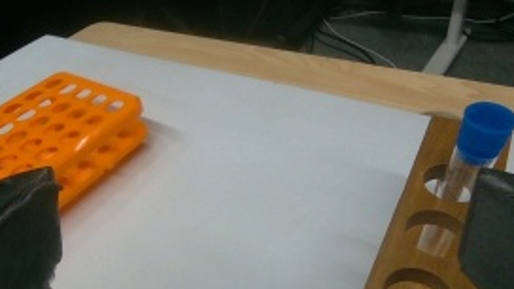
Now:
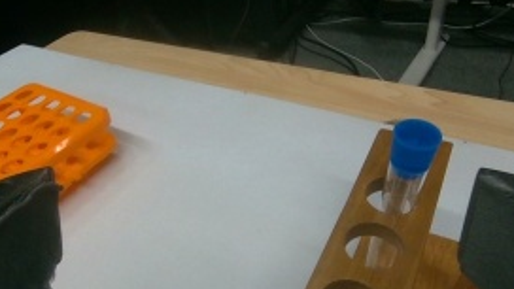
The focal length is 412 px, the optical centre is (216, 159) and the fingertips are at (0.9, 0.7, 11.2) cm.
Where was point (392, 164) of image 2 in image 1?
[459, 149]
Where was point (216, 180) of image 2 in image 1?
[250, 170]
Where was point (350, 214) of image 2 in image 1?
[409, 201]
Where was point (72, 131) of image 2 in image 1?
[104, 120]
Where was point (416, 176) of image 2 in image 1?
[485, 161]
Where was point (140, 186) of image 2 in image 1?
[173, 175]
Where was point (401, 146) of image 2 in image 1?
[474, 129]
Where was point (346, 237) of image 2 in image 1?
[407, 224]
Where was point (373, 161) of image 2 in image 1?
[428, 148]
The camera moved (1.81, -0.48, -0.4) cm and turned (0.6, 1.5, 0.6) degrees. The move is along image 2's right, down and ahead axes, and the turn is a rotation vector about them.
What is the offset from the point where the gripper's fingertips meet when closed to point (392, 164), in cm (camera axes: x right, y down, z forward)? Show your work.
Same point in image 1: (459, 149)
Lens distortion: small
Without the rotation = (459, 149) rotated by (-0.6, -1.5, -0.6) degrees = (445, 151)
Disparity in x = 445 - 392 = 53 px
Pixels from centre = 445 - 216 = 229 px
Depth = (focal length * move right - pixels from centre * move ahead) / disparity = (412 * 1.81 - 229 * (-0.4)) / 53 = (745.72 - (-91.6)) / 53 = 837.32 / 53 = 15.8 cm
Right of the camera = (x - centre x) * depth / focal length = (392 - 216) * 15.8 / 412 = 6.7 cm
Down from the camera = (y - centre y) * depth / focal length = (164 - 159) * 15.8 / 412 = 0.2 cm
Offset = (right, down, depth) - fingertips = (6.7, 0.2, 15.8) - (0.9, 0.7, 11.2) = (5.8, -0.5, 4.6) cm
Would closing now pinch that exact spot? no
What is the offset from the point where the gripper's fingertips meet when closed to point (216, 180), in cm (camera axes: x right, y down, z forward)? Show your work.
Same point in image 1: (250, 170)
Lens distortion: small
Without the rotation = (250, 170) rotated by (-0.6, -1.5, -0.6) degrees = (239, 174)
Disparity in x = 239 - 216 = 23 px
Pixels from centre = 239 - 216 = 23 px
Depth = (focal length * move right - pixels from centre * move ahead) / disparity = (412 * 1.81 - 23 * (-0.4)) / 23 = (745.72 - (-9.2)) / 23 = 754.92 / 23 = 32.8 cm
Right of the camera = (x - centre x) * depth / focal length = (216 - 216) * 32.8 / 412 = 0.0 cm
Down from the camera = (y - centre y) * depth / focal length = (180 - 159) * 32.8 / 412 = 1.7 cm
Offset = (right, down, depth) - fingertips = (0.0, 1.7, 32.8) - (0.9, 0.7, 11.2) = (-0.9, 1.0, 21.6) cm
Would closing now pinch that exact spot? no
